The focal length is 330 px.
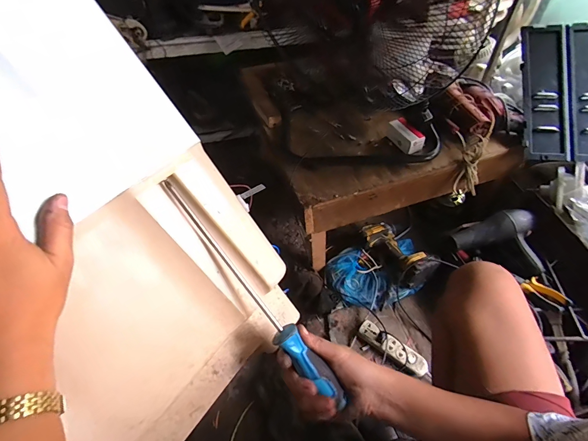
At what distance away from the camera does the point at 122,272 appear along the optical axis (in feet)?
1.019

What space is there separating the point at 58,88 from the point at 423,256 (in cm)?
80.5

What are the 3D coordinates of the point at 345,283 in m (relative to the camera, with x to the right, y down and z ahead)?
(0.147, 0.175, 0.910)

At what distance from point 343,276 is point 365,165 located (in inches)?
12.80

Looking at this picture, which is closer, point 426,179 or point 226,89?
point 426,179

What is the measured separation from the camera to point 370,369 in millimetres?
372

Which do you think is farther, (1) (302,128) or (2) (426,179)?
(1) (302,128)

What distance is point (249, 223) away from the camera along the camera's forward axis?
1.318 feet

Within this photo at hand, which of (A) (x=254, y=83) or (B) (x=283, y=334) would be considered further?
(A) (x=254, y=83)

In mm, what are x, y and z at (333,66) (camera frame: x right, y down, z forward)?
(109, -418, 870)

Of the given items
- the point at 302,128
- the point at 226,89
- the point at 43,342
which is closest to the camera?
the point at 43,342

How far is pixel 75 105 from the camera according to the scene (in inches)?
11.91

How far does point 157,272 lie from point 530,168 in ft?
3.269

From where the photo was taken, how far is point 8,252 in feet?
0.814

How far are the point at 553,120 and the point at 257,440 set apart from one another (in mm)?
1010

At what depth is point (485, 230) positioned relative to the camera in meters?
0.811

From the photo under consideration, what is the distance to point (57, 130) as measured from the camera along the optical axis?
0.293 m

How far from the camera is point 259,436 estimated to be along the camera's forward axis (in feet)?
2.310

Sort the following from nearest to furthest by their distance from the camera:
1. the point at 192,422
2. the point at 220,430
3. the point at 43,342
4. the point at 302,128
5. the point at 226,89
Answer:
the point at 43,342 → the point at 192,422 → the point at 220,430 → the point at 302,128 → the point at 226,89

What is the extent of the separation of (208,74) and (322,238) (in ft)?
2.574

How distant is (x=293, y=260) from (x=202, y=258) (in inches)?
23.77

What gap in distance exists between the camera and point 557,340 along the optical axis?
0.650m

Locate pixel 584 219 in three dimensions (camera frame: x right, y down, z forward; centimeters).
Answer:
(68.6, -0.3, 71.9)
